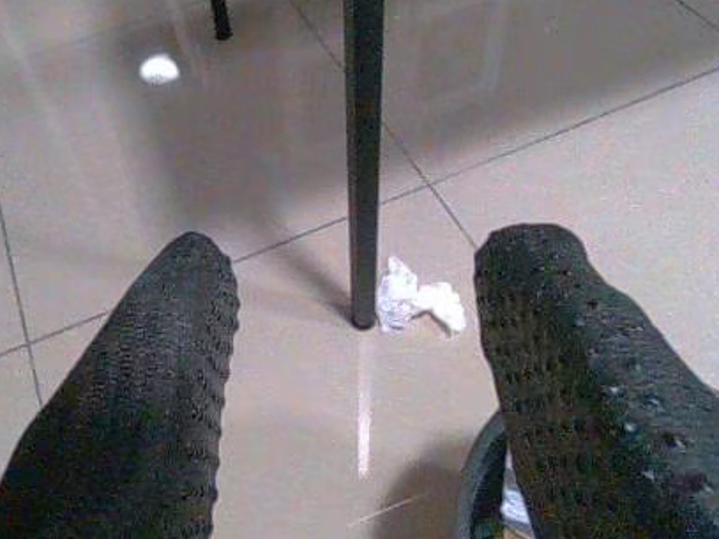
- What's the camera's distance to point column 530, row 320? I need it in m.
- around 0.082 meters
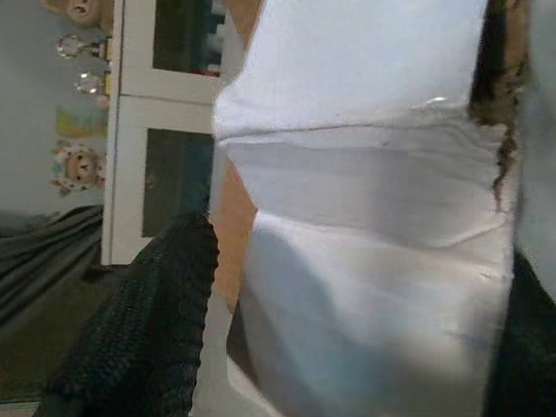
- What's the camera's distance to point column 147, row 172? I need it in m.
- around 0.895 meters
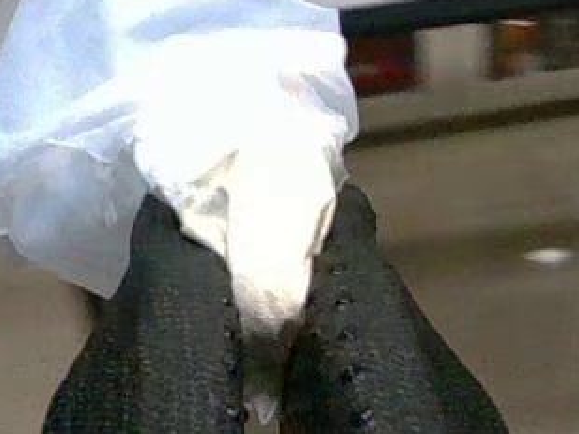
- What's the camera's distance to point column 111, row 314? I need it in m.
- around 0.069 meters
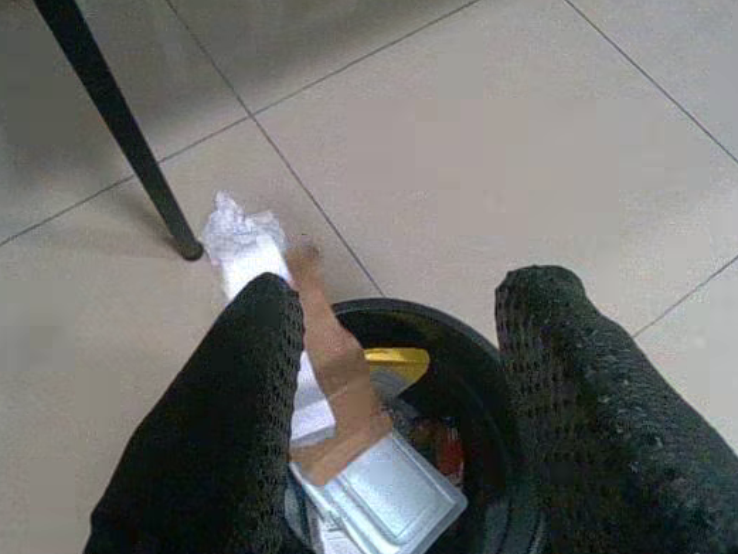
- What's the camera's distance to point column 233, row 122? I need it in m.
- around 0.801 meters
